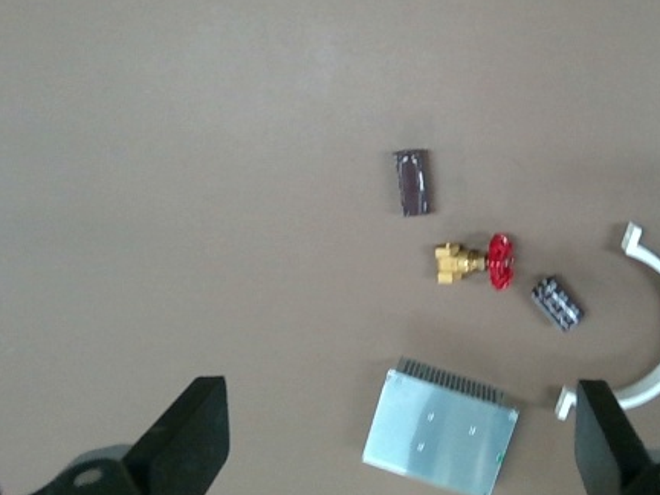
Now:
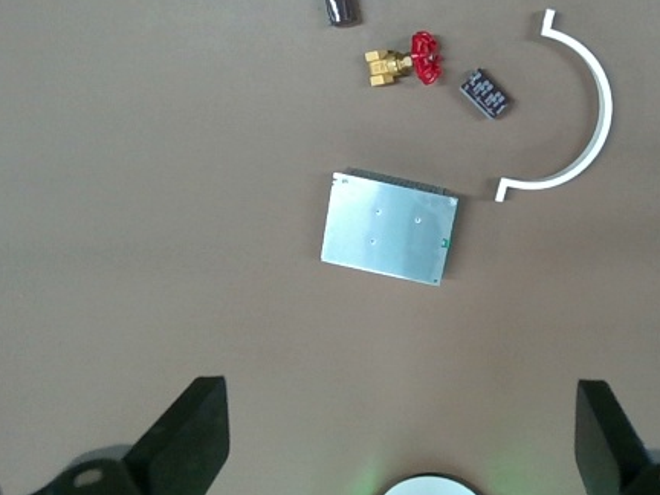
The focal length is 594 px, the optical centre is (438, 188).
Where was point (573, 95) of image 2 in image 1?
[650, 311]
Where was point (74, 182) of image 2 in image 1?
[104, 337]
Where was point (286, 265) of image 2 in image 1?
[320, 451]
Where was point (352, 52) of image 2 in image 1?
[420, 241]
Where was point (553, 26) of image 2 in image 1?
[638, 244]
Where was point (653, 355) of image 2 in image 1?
out of view
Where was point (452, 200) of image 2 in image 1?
[512, 414]
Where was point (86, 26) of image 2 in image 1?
[144, 181]
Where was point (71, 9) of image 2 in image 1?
[131, 163]
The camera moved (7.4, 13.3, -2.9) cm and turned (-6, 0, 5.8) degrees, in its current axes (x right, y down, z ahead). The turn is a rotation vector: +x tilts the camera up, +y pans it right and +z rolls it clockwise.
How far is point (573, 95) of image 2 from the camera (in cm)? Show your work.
Same point in image 1: (650, 311)
Lens distortion: small
Without the rotation = (650, 311) rotated by (6, 0, -5.8) degrees = (655, 226)
Shift in y = 226 - 95 = 131 px
Pixels from centre = 226 - 188 = 38 px
Depth = (focal length · move down - pixels from centre · move ahead) / shift = (594 · 13.3 - 38 · (-2.9)) / 131 = (7900.2 - (-110.2)) / 131 = 8010.4 / 131 = 61.1 cm
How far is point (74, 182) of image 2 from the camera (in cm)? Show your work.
Same point in image 1: (104, 337)
Lens distortion: small
Without the rotation = (104, 337) rotated by (6, 0, -5.8) degrees = (125, 304)
Shift in y = 304 - 182 = 122 px
Pixels from centre = 304 - 188 = 116 px
Depth = (focal length · move down - pixels from centre · move ahead) / shift = (594 · 13.3 - 116 · (-2.9)) / 122 = (7900.2 - (-336.4)) / 122 = 8236.6 / 122 = 67.5 cm
